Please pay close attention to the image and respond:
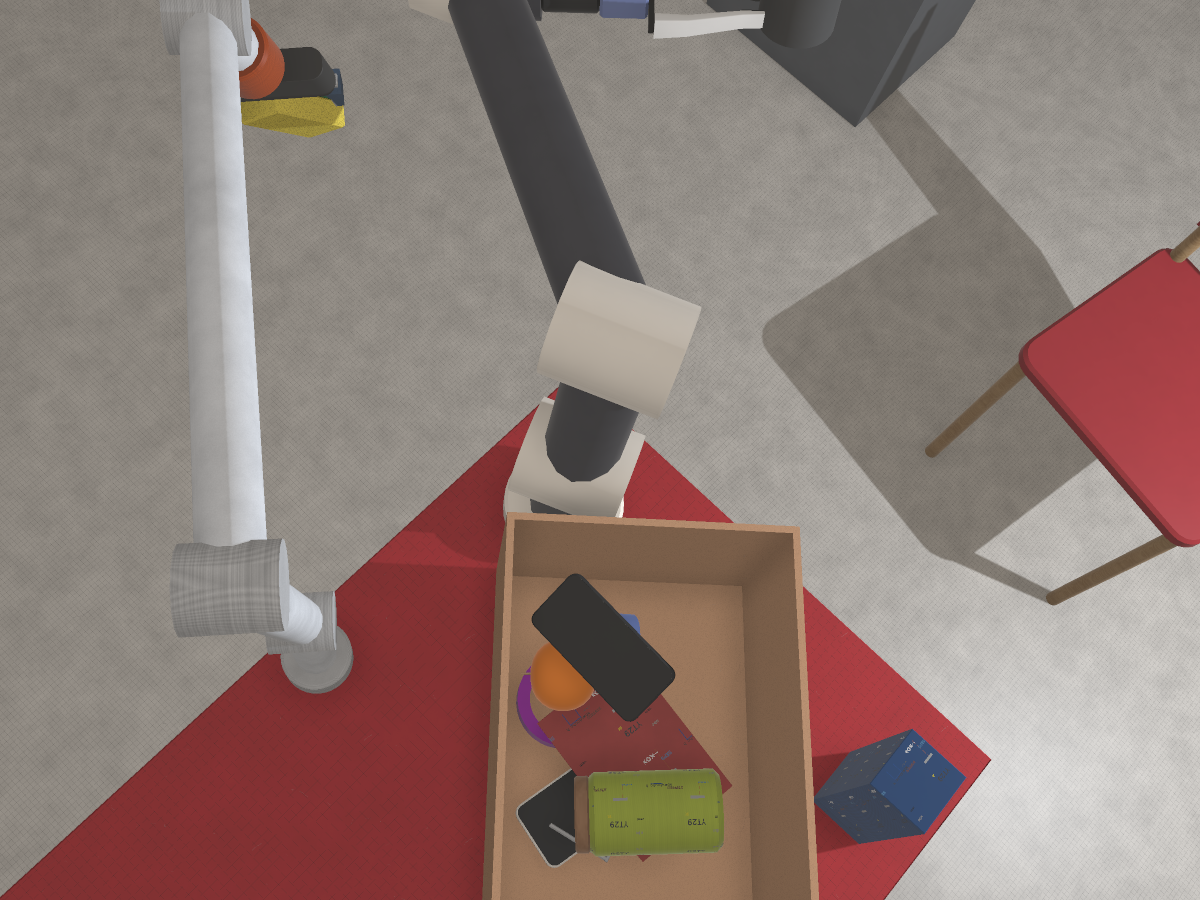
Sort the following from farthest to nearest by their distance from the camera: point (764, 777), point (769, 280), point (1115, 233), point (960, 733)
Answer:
point (1115, 233)
point (769, 280)
point (960, 733)
point (764, 777)

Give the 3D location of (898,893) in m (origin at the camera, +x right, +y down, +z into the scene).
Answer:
(0.541, 0.804, 2.161)

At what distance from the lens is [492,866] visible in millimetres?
1078

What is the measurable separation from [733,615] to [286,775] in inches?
20.99

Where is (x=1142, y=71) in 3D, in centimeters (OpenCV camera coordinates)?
(133.8, -93.4, 294.0)

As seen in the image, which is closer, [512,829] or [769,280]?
[512,829]

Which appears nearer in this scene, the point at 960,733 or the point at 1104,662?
the point at 960,733

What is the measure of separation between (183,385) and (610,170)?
1018mm

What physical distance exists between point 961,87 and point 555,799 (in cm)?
218.8

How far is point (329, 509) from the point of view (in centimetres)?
227.7

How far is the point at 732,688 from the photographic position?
1375mm

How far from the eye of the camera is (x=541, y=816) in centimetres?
129.0

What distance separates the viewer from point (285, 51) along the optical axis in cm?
110.3

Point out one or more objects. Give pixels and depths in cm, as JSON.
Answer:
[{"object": "sponge", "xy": [294, 115], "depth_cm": 121.4}, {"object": "box", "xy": [889, 789], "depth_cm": 116.6}]

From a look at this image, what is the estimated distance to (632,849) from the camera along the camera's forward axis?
1.20 m

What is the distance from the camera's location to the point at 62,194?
244.0 cm

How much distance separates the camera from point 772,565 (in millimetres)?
1291

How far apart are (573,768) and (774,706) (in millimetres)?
225
